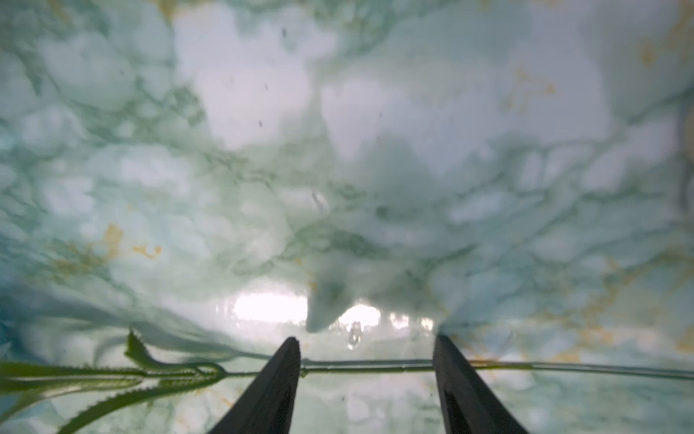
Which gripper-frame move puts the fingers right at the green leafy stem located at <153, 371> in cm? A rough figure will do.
Left 10 cm; down 3 cm; forward 1 cm

